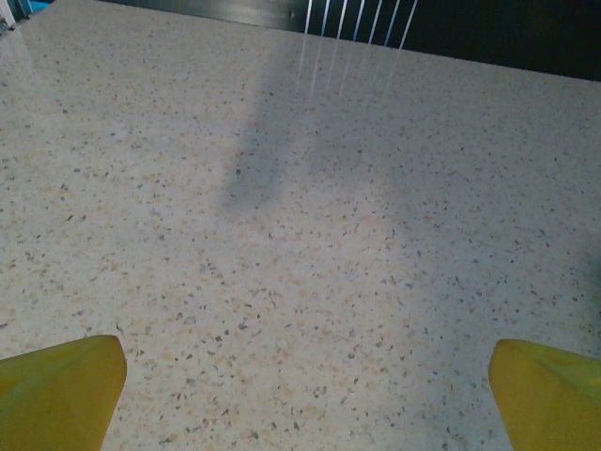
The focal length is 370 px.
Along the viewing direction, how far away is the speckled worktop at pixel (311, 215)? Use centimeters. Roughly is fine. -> I'd estimate 23 cm.
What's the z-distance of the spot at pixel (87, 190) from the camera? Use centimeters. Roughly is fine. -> Roughly 22 cm from the viewpoint.
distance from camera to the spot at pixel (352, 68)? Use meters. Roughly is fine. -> Close to 0.37 m.
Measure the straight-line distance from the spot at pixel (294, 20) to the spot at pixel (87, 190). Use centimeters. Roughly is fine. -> About 30 cm.
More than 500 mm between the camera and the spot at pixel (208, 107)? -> No.
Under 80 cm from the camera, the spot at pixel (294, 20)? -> Yes.
